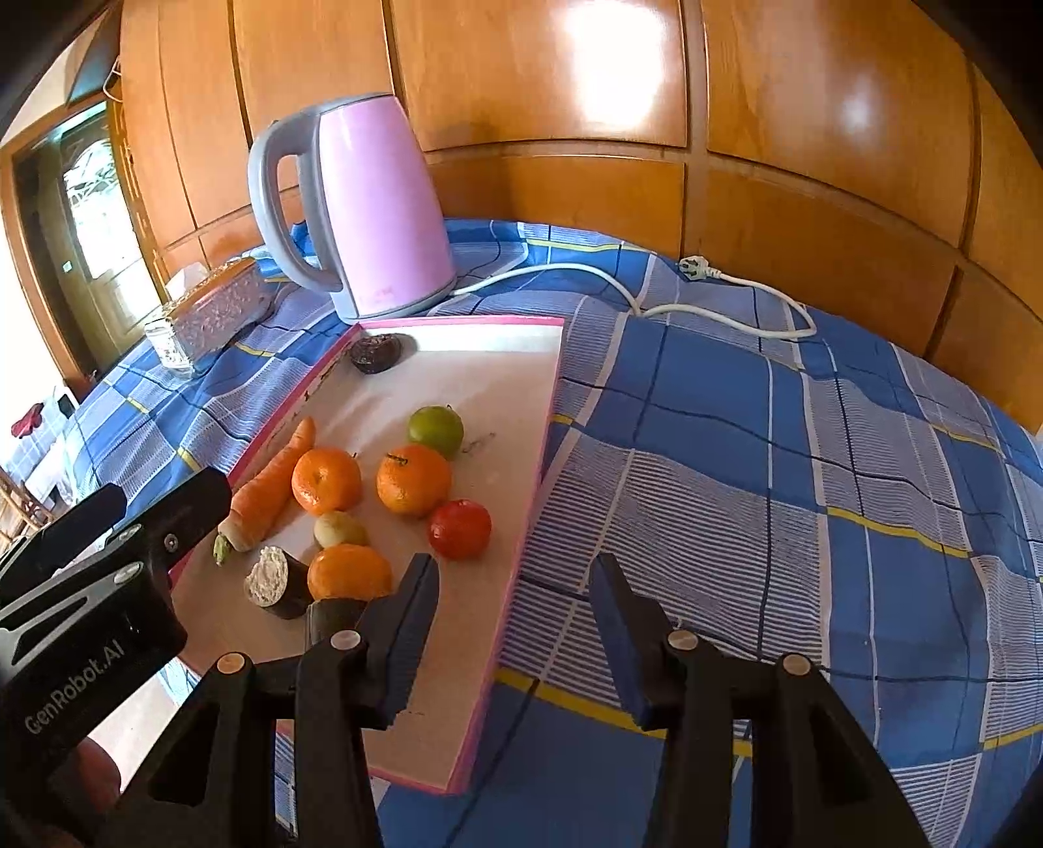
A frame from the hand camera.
(1) Pushing the orange located at (327, 478) leftward: does that bring it nearer the image centre?
Solution: no
(2) If the orange located at (327, 478) must leave the photo by the nearest side, which way does it travel, right or left?
Solution: left
